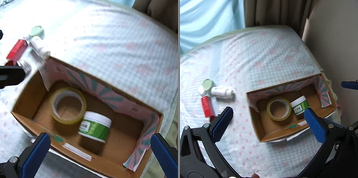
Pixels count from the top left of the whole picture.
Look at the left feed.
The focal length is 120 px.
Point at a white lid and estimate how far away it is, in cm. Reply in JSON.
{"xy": [97, 118], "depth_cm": 25.6}
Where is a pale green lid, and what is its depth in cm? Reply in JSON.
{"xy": [37, 31], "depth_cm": 37.9}
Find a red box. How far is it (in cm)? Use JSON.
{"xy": [17, 53], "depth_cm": 34.5}
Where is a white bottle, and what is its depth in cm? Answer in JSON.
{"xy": [37, 44], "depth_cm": 36.1}
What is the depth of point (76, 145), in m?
0.28
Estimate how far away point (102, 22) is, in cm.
44.4
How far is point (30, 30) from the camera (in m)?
0.37
